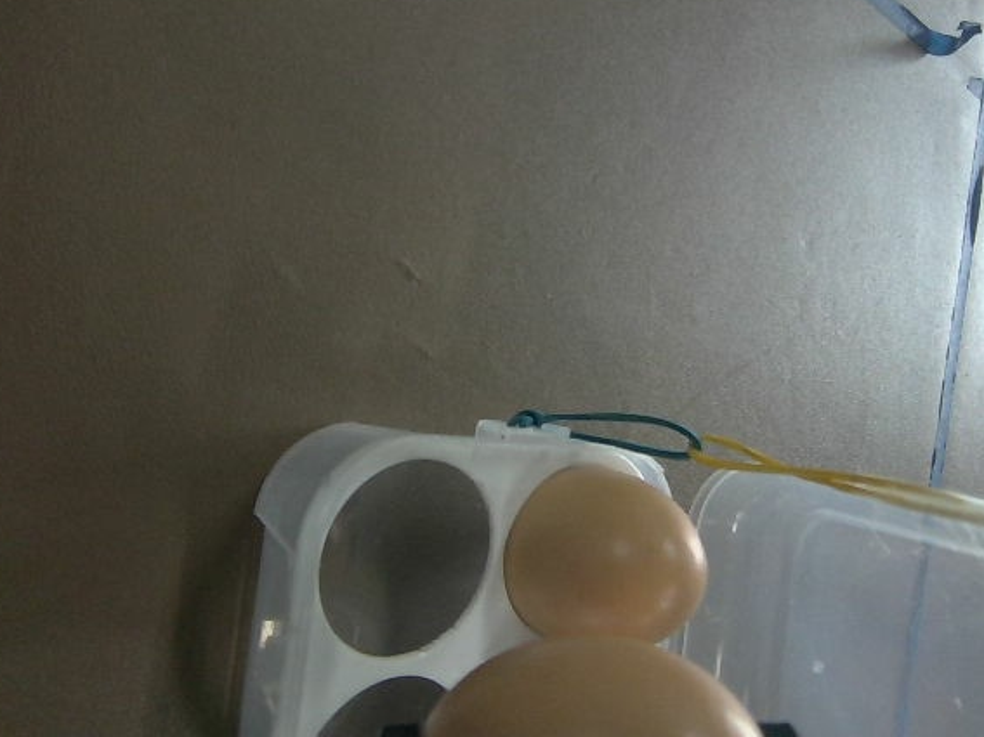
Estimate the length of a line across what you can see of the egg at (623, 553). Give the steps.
Physical size ≈ 4.7 cm
Opposite edges: (506, 547), (705, 558)
Size in pixels = √((705 - 506)² + (558 - 547)²) = 199 px
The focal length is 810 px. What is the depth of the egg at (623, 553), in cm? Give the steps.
Depth = focal length · physical size / size in pixels = 810 · 4.7 / 199 = 19.1 cm
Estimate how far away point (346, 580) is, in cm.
19.1
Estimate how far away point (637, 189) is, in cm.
25.3
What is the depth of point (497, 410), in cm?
22.3
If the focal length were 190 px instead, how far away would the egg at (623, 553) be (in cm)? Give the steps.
Depth = focal length · physical size / size in pixels = 190 · 4.7 / 199 = 4.5 cm
